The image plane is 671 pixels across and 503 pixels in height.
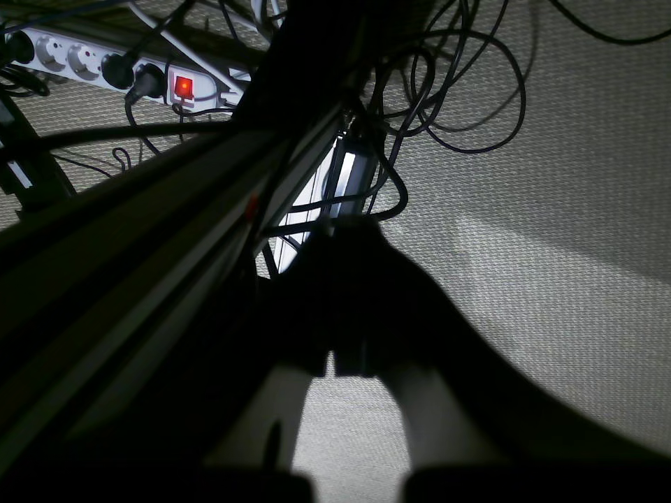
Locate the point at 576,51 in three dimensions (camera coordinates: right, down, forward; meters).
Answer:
(0.331, -0.275, 0.510)

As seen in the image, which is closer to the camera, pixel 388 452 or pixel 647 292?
pixel 647 292

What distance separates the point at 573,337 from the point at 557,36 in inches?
21.77

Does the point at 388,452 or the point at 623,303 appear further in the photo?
the point at 388,452

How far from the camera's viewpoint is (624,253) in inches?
24.91

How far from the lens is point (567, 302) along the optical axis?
0.711m

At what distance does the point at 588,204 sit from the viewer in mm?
608

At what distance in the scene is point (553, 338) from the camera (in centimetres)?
76.3

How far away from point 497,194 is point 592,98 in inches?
7.40

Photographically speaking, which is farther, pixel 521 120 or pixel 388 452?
pixel 388 452

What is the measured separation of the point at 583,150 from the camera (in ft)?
1.870

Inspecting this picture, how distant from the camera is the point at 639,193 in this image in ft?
1.899

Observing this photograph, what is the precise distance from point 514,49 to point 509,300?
44.6cm

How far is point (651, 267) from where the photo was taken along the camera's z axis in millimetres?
633

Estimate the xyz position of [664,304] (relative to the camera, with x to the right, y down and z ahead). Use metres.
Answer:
(0.594, 0.095, 0.661)

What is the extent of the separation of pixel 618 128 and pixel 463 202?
0.245 m

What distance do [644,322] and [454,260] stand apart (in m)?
0.370

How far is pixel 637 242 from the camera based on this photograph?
2.029ft

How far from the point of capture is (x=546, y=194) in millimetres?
618

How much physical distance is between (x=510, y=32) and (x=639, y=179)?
30.2 centimetres

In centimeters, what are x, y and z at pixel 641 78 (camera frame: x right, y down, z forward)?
(42.2, -23.8, 50.6)
